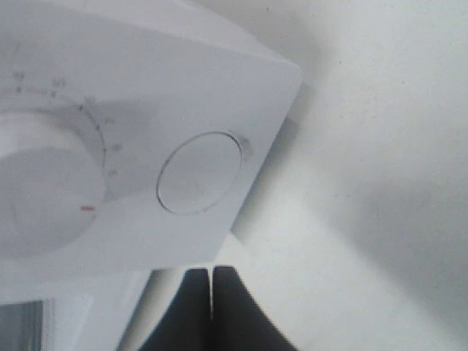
Query: Going by the photo, to move the dial to where the round button is, would you go right or left?
Result: right
Query: With the gripper camera view in mind, would the round button be narrower than 0.07m? Reply YES or NO.
Result: YES
